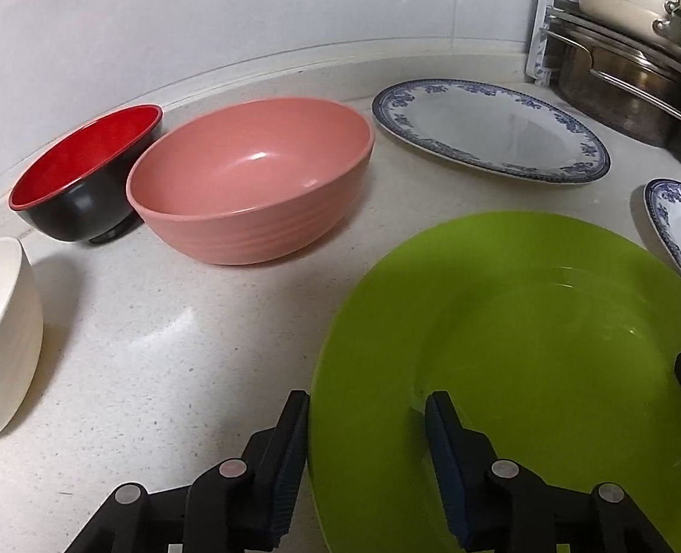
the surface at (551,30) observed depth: 334 mm
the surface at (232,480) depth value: 71 mm
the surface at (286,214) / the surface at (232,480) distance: 96 mm
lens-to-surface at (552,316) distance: 146 mm
